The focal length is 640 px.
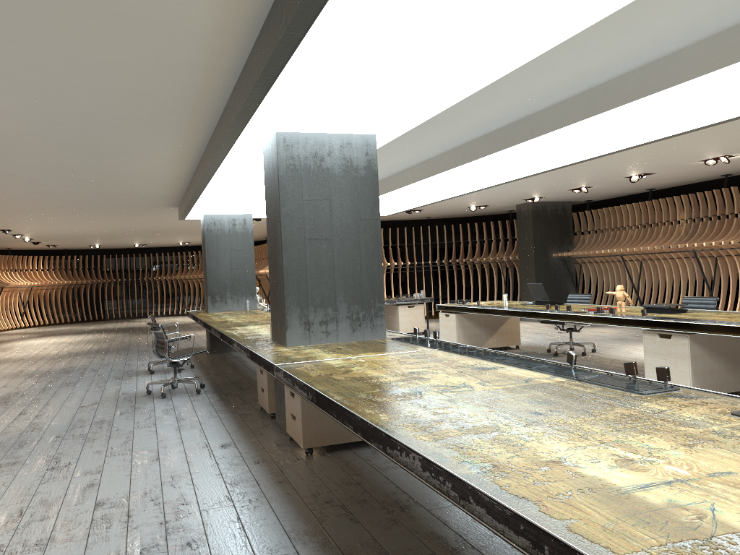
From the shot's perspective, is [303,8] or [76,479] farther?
[76,479]

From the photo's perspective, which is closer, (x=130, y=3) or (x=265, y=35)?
(x=130, y=3)

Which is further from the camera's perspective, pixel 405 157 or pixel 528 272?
pixel 528 272

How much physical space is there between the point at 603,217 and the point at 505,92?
32.8 feet

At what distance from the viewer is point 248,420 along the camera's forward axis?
19.6ft

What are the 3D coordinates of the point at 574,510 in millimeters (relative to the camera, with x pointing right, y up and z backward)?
(481, -573, -1503)

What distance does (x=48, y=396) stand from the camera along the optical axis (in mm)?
7906

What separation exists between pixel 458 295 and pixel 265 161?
17065mm

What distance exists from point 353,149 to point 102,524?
3430 mm

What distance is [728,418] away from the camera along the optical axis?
228 centimetres

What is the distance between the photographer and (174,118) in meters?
5.66

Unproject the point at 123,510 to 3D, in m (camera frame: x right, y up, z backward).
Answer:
(-1.45, -1.43, -3.77)

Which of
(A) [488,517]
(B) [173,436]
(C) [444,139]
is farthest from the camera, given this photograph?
(C) [444,139]

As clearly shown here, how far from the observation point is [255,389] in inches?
302

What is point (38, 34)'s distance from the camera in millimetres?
3653

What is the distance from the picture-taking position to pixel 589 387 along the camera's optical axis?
2.96 metres

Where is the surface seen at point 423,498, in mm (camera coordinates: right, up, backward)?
(312, -1346, -3710)

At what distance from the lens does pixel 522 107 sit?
19.2 feet

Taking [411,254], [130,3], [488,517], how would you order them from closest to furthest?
[488,517], [130,3], [411,254]

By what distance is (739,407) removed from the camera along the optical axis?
2.44m

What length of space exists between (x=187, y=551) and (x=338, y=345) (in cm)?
235

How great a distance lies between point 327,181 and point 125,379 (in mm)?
5260

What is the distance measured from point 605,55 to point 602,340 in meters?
7.22
